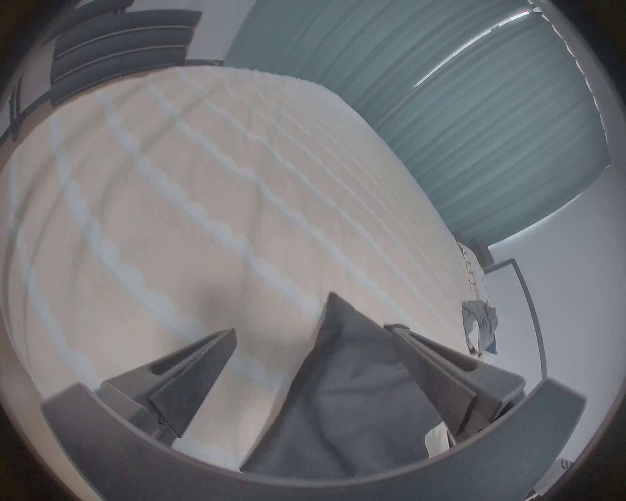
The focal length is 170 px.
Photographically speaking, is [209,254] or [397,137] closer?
[209,254]

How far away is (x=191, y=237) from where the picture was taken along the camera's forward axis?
0.118 m

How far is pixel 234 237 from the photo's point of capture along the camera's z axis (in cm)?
14.1

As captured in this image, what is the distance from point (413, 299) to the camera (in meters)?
0.294

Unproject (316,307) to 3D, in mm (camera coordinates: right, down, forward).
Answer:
(5, 57, 165)

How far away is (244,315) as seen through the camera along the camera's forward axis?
0.398ft

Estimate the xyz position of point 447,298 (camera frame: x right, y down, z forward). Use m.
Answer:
(0.444, 0.157, 0.453)

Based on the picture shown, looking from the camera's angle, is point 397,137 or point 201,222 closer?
point 201,222

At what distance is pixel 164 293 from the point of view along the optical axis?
0.303 feet

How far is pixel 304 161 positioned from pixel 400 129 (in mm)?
1364

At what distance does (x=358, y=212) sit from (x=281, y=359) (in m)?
0.253

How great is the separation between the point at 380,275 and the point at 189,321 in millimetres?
250

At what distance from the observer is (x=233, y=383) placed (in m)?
0.095

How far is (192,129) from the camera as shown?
150 mm

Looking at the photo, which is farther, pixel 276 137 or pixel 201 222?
pixel 276 137

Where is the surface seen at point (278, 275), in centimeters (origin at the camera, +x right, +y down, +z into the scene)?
(-3.1, 2.3, 15.4)

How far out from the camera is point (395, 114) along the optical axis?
3.326 ft

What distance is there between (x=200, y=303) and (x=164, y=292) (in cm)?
2.7

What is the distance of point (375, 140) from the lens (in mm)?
750

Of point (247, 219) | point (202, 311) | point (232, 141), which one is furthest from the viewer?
point (232, 141)

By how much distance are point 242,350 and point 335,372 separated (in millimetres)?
81

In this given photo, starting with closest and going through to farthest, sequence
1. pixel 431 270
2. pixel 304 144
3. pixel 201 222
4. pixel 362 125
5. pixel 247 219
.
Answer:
pixel 201 222, pixel 247 219, pixel 304 144, pixel 431 270, pixel 362 125

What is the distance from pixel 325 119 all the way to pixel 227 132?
0.375 metres
